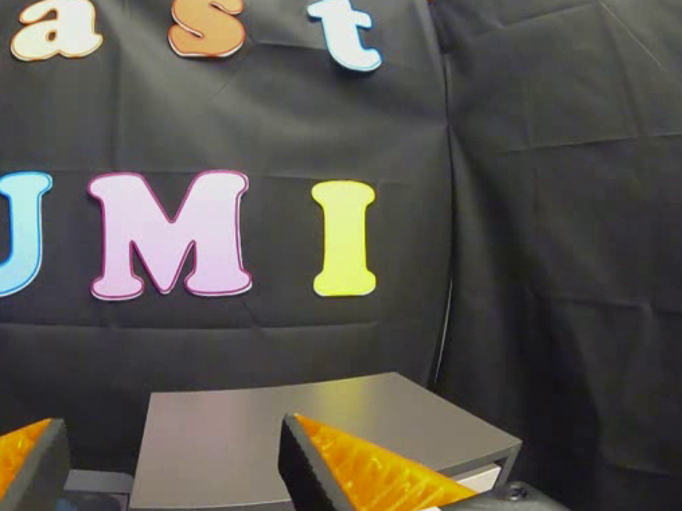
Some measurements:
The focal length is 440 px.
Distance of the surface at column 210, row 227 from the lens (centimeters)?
94.2
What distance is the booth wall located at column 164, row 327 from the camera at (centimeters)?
89.3
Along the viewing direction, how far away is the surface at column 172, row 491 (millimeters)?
310
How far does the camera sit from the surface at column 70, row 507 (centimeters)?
46.7
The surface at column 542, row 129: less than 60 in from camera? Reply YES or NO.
YES.
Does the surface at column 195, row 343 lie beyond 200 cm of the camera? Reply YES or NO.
NO.
